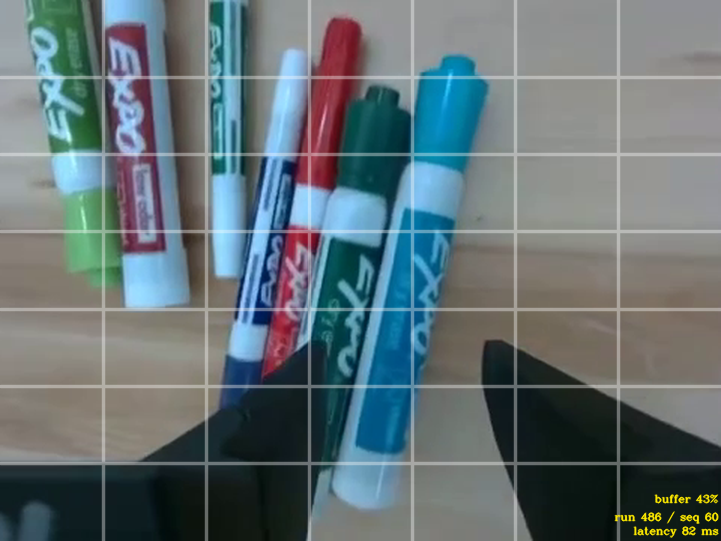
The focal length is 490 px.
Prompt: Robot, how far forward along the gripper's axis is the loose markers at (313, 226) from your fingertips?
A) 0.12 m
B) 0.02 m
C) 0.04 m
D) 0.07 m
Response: C)

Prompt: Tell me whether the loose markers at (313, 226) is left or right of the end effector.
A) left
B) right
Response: A)

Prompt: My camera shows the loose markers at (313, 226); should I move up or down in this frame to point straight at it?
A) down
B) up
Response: B)

